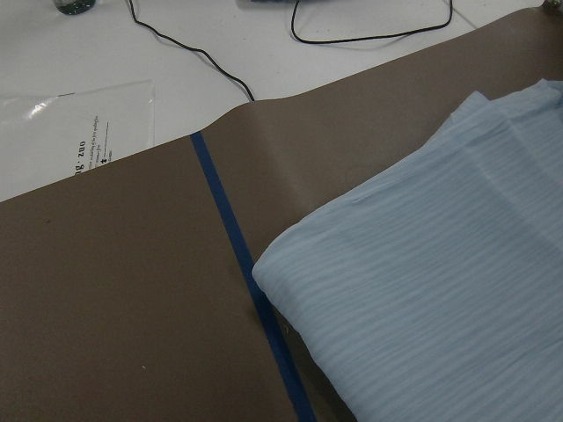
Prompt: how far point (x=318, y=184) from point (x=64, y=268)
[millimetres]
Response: 201 mm

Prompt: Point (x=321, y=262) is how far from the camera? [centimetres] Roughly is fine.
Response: 26 cm

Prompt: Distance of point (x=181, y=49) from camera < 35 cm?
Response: no

